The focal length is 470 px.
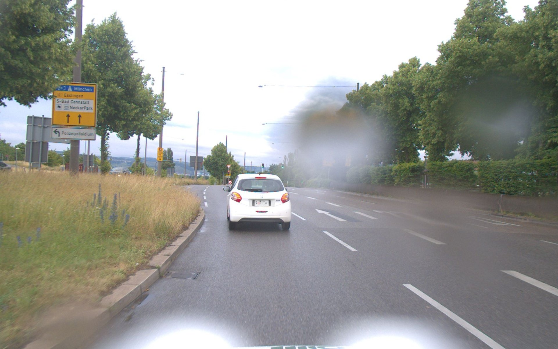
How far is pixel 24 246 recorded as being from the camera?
7500mm

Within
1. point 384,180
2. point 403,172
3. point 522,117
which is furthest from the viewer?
point 384,180

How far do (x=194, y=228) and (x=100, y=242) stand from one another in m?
3.33

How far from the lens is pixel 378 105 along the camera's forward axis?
4847cm

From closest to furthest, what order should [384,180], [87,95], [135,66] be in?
[87,95], [135,66], [384,180]

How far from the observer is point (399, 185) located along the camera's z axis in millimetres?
35478

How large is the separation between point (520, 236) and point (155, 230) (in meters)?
10.1

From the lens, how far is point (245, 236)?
11.5 metres

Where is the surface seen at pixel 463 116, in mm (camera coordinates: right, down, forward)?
(10601, -3096, 27684)

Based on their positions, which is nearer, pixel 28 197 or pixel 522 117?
pixel 28 197

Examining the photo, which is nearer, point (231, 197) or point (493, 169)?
point (231, 197)

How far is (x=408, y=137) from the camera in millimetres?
38811

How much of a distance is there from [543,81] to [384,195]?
15.9m

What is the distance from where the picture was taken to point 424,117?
38.2 meters

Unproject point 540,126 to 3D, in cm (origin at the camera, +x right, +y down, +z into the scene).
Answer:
(1188, -198, 2170)

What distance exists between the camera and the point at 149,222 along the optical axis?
10.1 meters

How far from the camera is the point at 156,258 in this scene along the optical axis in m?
7.69

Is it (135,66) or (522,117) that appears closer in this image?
(522,117)

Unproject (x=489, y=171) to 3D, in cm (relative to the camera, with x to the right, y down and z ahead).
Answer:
(1072, -2, 2443)

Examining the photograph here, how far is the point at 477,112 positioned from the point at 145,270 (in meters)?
24.6

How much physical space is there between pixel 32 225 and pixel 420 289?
7.45 metres

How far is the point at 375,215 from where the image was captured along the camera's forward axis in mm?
18429

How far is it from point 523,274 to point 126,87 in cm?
2529
